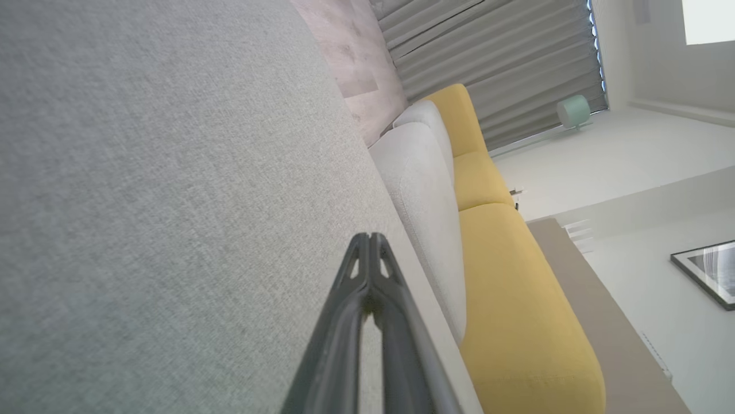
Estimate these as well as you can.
Operator: Which one is deeper in the image, point 656,81 or point 324,108?
(A) point 656,81
(B) point 324,108
Robot: A
Operator: whether point 405,54 is farther from the viewer than point 294,129
(A) Yes
(B) No
Robot: A
Operator: please estimate depth for point 588,237
(A) 835 mm
(B) 1753 mm
(C) 190 mm
(D) 398 mm
Robot: B
Operator: Looking at this photo, what's the depth of point 537,268?
(A) 485 mm
(B) 1067 mm
Robot: B
Operator: Tell me the distance from the camera to point 478,275.
(A) 1128 mm
(B) 1719 mm
Robot: A
Operator: I'm wondering how far point 324,108 is from point 478,275.
(A) 690 mm
(B) 1483 mm
(C) 471 mm
(D) 1012 mm
Robot: D
Operator: how far is it point 656,81 to point 588,237
(A) 1182 mm
(B) 2063 mm
Robot: B
